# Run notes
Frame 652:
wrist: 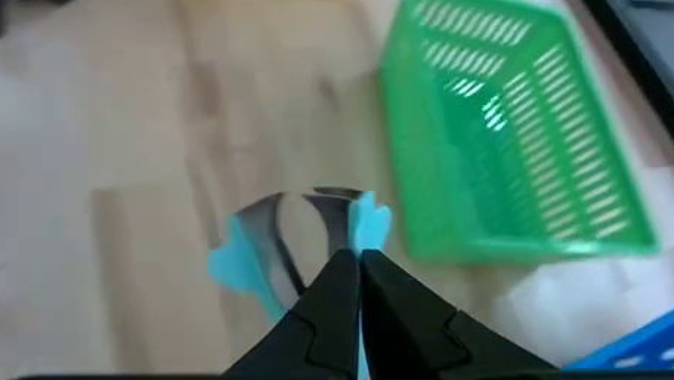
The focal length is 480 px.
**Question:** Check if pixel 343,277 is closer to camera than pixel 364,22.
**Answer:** yes

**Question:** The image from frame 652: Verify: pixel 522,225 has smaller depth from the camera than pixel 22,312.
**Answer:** no

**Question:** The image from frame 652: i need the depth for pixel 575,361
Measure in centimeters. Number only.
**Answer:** 24.9

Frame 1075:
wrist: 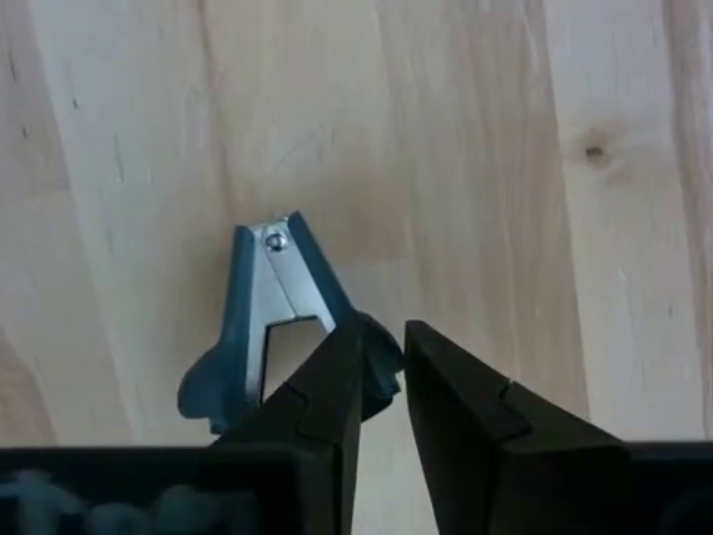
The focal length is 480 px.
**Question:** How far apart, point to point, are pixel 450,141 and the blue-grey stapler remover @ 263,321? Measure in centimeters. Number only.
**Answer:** 6.9

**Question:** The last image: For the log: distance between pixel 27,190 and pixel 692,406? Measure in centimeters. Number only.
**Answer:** 19.9

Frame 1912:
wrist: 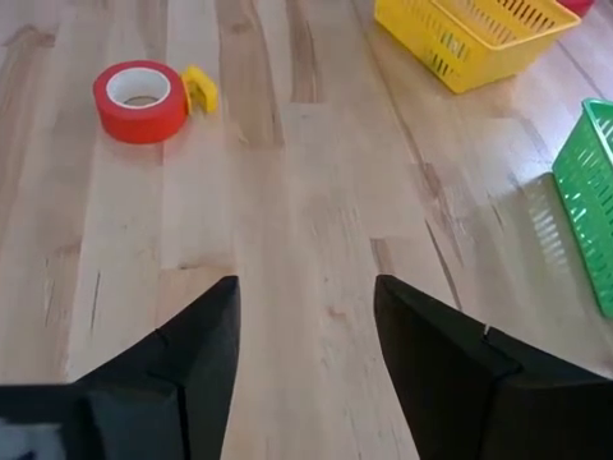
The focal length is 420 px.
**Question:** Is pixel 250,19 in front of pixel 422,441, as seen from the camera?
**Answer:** no

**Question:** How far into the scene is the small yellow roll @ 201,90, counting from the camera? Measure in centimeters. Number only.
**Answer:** 30.1

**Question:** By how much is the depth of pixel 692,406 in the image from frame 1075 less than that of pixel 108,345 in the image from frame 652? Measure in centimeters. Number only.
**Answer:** 2.9

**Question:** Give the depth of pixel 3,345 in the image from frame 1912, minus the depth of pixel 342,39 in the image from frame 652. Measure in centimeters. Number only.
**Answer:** -9.2

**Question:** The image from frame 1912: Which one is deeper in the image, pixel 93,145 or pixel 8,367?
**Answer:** pixel 93,145

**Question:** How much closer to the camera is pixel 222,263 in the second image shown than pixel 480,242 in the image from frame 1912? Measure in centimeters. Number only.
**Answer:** 15.5

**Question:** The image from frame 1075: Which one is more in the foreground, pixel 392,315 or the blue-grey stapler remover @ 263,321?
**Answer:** blue-grey stapler remover @ 263,321

